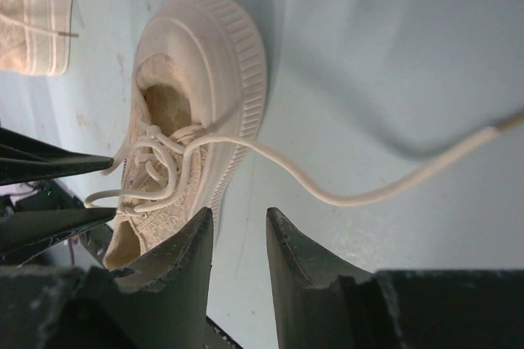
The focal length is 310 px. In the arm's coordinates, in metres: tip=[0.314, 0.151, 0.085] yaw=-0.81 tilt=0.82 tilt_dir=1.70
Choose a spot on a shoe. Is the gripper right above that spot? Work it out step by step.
Shoe: pixel (17, 34)
Spot straight below the gripper: (317, 163)
Offset right in the image ≈ -0.310 m
Offset up in the image ≈ 0.078 m
Image right, in the arm's axes = (cos(yaw), sin(yaw)) = (cos(-0.81), sin(-0.81)) = (0.689, -0.724)
Image up, in the arm's axes = (-sin(yaw), cos(yaw)) = (0.724, 0.689)
Move = offset right × image right + offset up × image up = -0.310 × (0.689, -0.724) + 0.078 × (0.724, 0.689) = (-0.157, 0.278) m
Target = tip + move = (0.314, 0.151) + (-0.157, 0.278) = (0.157, 0.429) m
Distance to move = √((-0.157)² + 0.278²) = 0.319 m
Lined up (within 0.02 m)? 0.319 ≥ 0.02, so no
